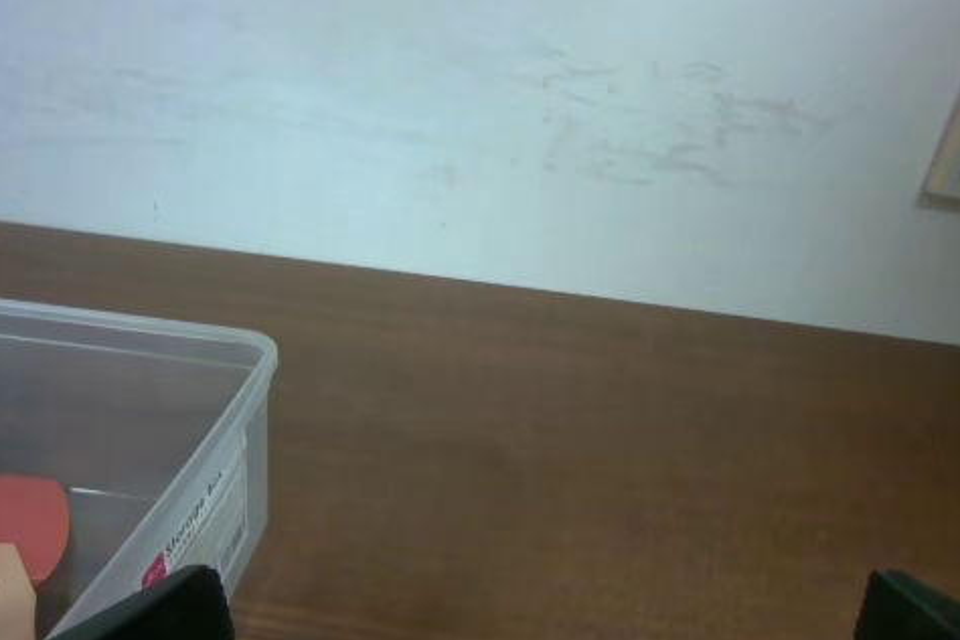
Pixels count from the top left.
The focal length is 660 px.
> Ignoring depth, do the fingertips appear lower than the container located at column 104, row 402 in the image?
Yes.
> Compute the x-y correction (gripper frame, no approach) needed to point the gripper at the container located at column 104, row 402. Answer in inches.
Move the gripper 8.0in left and 2.9in down.
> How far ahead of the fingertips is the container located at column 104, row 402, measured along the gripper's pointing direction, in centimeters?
Approximately 19.4cm.
